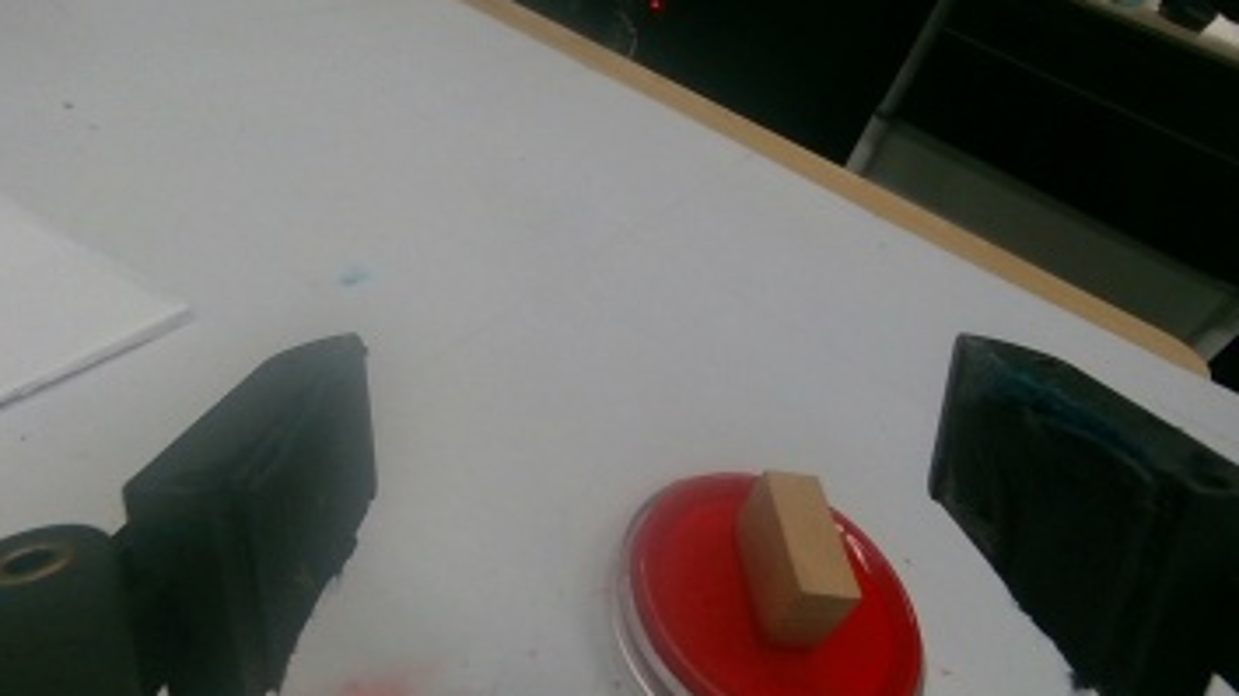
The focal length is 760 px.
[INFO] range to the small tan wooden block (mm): 164
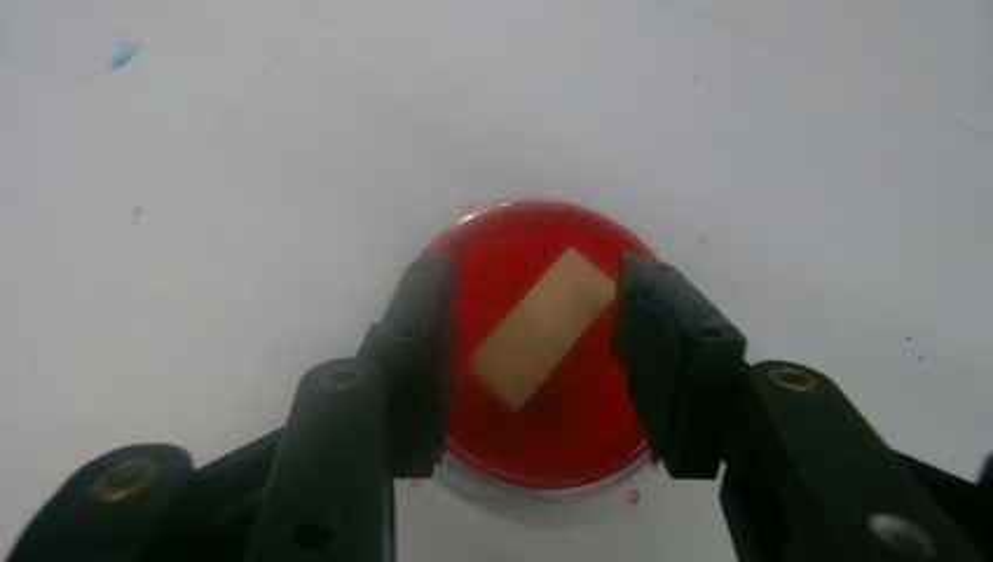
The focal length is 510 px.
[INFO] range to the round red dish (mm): 123
